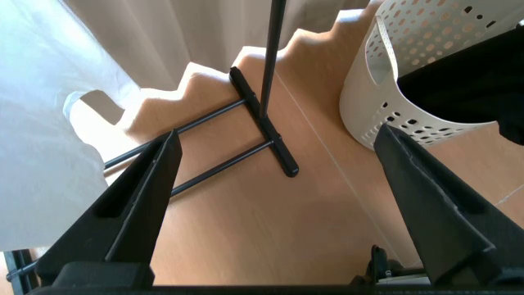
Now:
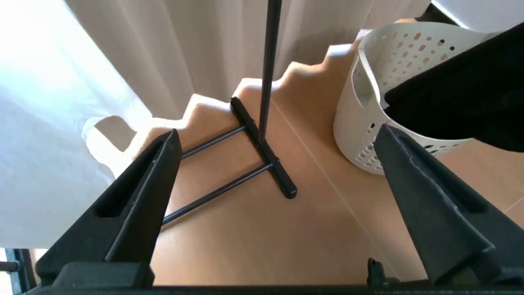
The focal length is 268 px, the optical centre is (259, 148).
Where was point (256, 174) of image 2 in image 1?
[256, 152]
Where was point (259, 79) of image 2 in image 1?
[262, 49]
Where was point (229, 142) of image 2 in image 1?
[228, 116]
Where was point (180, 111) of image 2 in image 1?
[175, 82]
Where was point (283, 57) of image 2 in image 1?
[289, 24]
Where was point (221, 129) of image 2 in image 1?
[220, 101]
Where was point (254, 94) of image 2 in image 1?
[255, 64]
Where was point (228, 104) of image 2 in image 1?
[227, 75]
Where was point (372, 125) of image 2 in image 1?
[385, 105]
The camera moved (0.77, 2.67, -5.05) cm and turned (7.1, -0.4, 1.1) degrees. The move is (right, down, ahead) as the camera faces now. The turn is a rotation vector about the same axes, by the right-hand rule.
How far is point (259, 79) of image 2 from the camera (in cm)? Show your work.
In image 1: (262, 49)
Lens distortion: small
With the camera's turn undone = (262, 49) rotated by (-7.1, 0.4, -1.1) degrees = (262, 85)
Shift in y = 85 - 79 = 6 px, too small to triangulate
Estimated depth: about 102.6 cm
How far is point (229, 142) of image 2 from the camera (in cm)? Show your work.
In image 1: (228, 116)
Lens distortion: small
With the camera's turn undone = (228, 116) rotated by (-7.1, 0.4, -1.1) degrees = (230, 150)
Shift in y = 150 - 142 = 8 px, too small to triangulate
Estimated depth: about 94.1 cm
